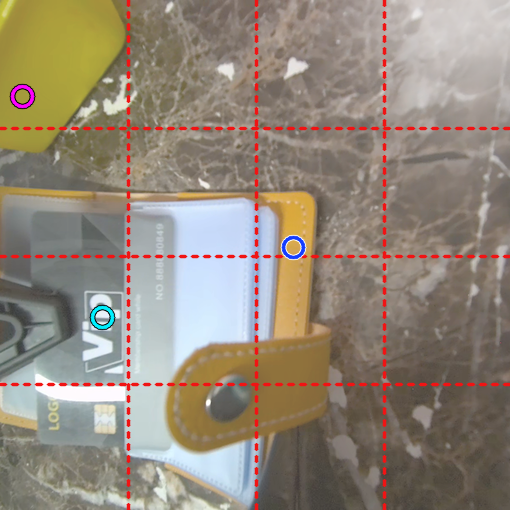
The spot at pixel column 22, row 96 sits 6.3 inches from the gripper's fingertips.
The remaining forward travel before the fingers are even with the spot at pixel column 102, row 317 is 1.0 inches.
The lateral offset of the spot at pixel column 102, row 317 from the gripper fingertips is 2.8 inches to the left.
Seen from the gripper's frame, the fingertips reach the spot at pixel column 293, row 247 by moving 0.0 inches to the right, 2.0 inches up and 0.9 inches forward.
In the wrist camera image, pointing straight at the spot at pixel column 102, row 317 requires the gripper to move up.
